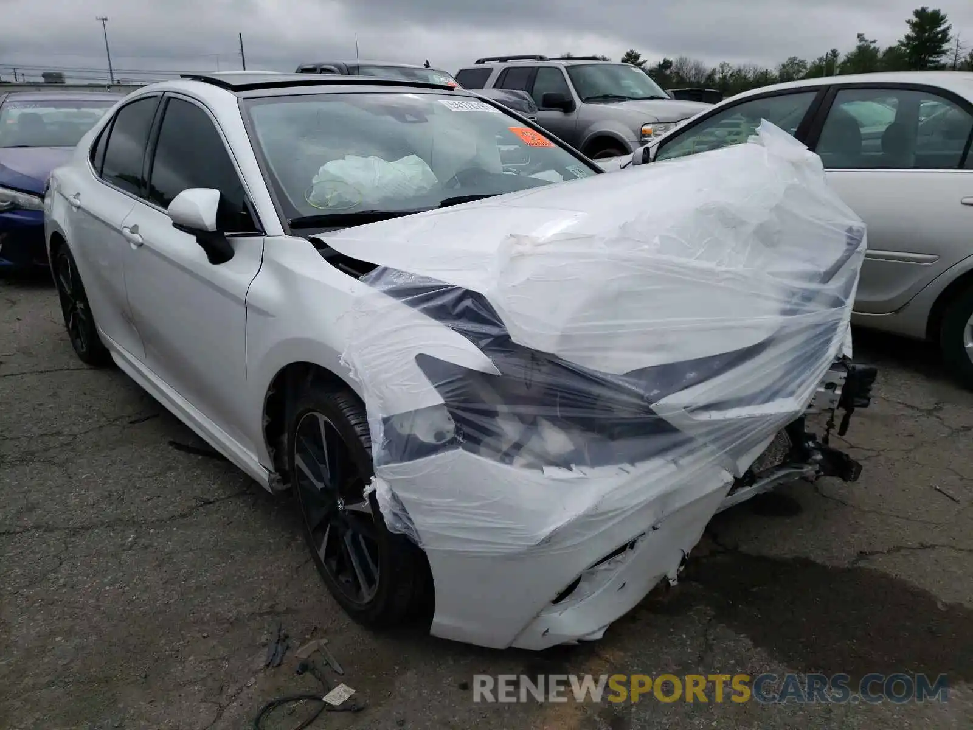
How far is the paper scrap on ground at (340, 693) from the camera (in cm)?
213.5
